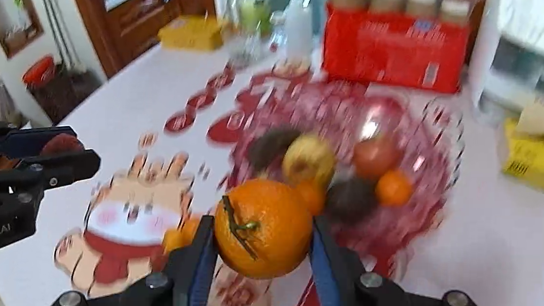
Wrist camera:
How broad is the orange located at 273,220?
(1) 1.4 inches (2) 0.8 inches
(1) 1.4 inches

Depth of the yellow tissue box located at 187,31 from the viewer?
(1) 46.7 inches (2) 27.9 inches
(2) 27.9 inches

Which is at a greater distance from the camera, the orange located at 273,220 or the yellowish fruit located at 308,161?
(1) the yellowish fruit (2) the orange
(1) the yellowish fruit

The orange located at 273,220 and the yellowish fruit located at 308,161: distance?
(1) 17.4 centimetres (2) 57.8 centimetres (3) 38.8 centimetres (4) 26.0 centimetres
(4) 26.0 centimetres

